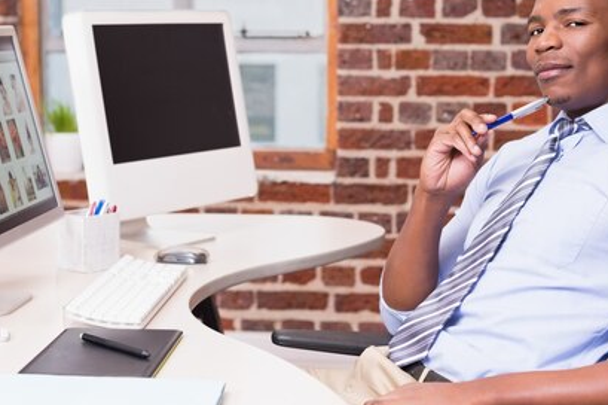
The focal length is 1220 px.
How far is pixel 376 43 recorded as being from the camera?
377 cm

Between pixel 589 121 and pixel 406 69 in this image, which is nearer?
pixel 589 121

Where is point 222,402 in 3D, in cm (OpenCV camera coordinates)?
(-10, 24, 150)

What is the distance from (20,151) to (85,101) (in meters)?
0.31

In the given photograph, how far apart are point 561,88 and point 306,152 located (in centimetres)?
210

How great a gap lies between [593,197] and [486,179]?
0.34 metres

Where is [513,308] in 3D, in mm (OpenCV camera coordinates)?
(309, 157, 1807)

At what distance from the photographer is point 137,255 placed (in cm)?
249

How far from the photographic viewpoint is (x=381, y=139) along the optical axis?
379cm

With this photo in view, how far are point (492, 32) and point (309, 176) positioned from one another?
28.3 inches

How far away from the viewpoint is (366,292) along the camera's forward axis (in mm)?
3869

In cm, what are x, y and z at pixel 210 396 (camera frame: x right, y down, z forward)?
(-11, 23, 146)

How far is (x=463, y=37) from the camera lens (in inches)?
147

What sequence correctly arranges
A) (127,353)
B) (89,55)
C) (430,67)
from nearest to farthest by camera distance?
1. (127,353)
2. (89,55)
3. (430,67)

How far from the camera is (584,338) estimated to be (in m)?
1.74

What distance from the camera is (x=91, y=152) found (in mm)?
2487

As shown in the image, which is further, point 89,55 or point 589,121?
point 89,55

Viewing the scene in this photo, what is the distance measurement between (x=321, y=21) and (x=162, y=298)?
81.0 inches

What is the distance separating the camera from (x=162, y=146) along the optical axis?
2.61 meters

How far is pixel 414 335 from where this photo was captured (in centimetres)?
189

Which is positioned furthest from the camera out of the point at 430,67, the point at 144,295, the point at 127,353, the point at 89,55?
the point at 430,67

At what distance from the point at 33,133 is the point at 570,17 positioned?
1.03 metres

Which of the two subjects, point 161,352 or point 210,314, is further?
point 210,314
